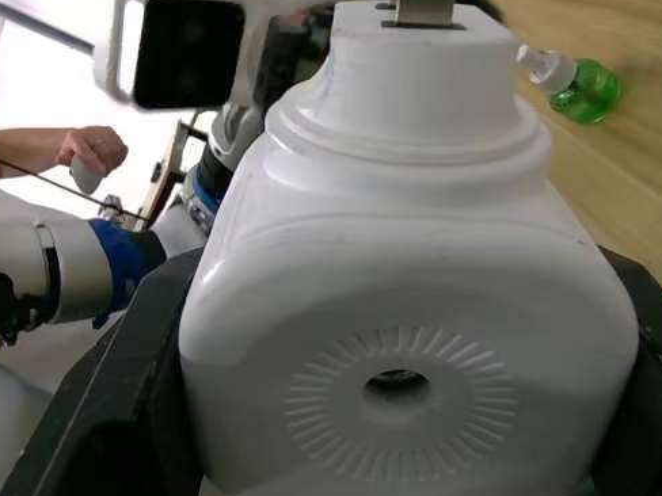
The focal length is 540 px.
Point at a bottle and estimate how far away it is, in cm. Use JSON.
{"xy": [582, 90], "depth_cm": 38.3}
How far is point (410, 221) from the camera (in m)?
0.059
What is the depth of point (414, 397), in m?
0.071
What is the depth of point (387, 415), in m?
0.072
